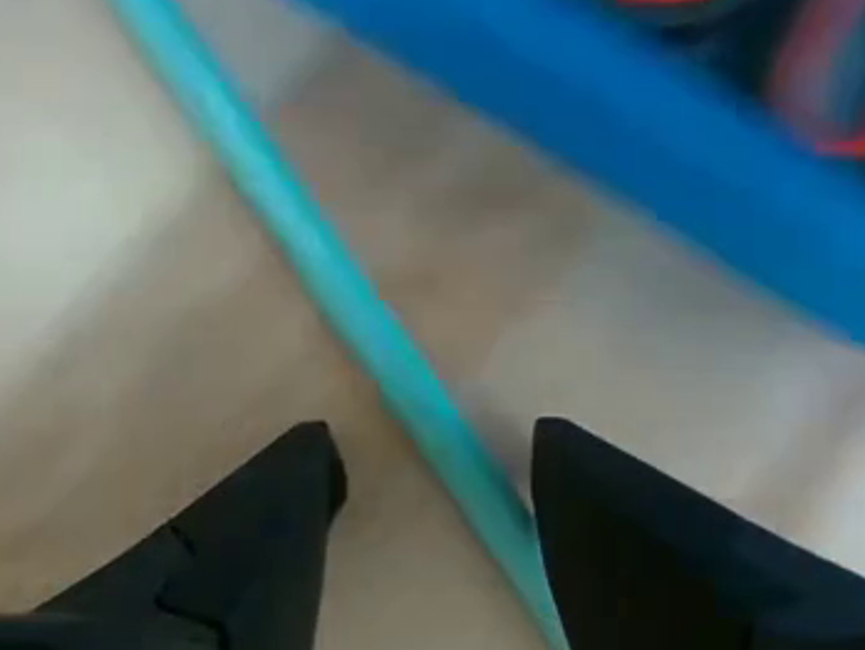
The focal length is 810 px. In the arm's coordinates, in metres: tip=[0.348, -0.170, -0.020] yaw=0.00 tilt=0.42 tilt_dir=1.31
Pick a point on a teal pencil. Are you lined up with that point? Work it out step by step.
Teal pencil: pixel (268, 189)
Where the gripper would land: (422, 457)
Offset right in the image ≈ -0.021 m
Offset up in the image ≈ 0.033 m
Image right, in the arm's axes = (cos(yaw), sin(yaw)) = (cos(0.00), sin(0.00)) = (1.000, 0.000)
Image up, in the arm's axes = (-sin(yaw), cos(yaw)) = (0.000, 1.000)
Move = offset right · image right + offset up · image up = -0.021 · (1.000, 0.000) + 0.033 · (0.000, 1.000) = (-0.021, 0.033) m
Target = tip + move = (0.348, -0.170) + (-0.021, 0.033) = (0.327, -0.137) m
Distance to move = √((-0.021)² + 0.033²) = 0.039 m
Lined up (within 0.02 m)? 0.039 ≥ 0.02, so no
